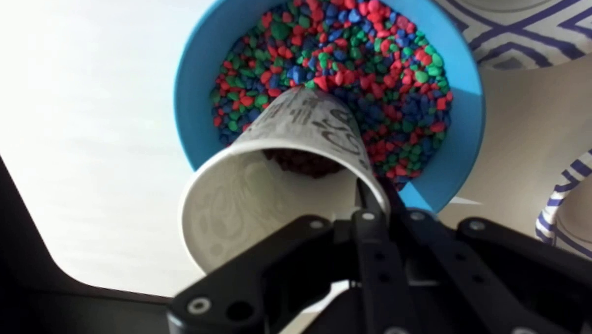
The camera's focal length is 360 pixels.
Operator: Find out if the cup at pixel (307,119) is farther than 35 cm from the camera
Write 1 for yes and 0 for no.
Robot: 0
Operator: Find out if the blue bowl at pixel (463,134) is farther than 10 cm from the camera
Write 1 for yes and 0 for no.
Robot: 1
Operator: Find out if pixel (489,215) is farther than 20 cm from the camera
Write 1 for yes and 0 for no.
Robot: 1
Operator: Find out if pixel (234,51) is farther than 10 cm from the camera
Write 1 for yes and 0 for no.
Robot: 1
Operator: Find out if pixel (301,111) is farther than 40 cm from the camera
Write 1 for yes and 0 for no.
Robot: 0
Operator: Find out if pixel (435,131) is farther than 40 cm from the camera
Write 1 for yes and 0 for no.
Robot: 0
